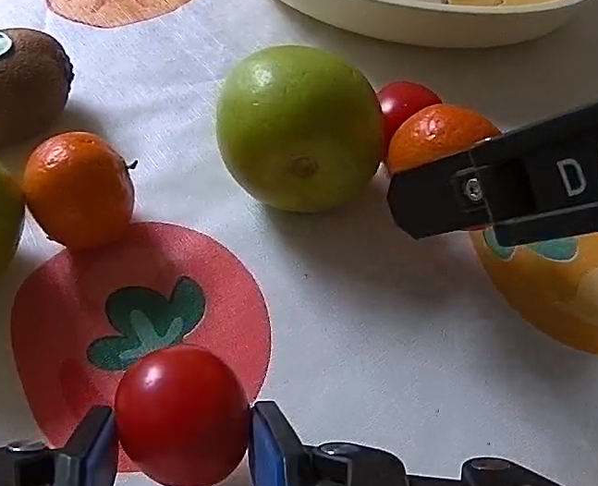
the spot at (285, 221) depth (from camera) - 22.4 centimeters
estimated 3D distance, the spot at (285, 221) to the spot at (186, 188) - 3.7 centimeters
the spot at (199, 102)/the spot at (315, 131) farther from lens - the spot at (199, 102)
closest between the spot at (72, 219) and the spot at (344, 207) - the spot at (72, 219)
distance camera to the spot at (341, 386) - 18.7 centimeters
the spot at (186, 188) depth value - 23.2 centimeters
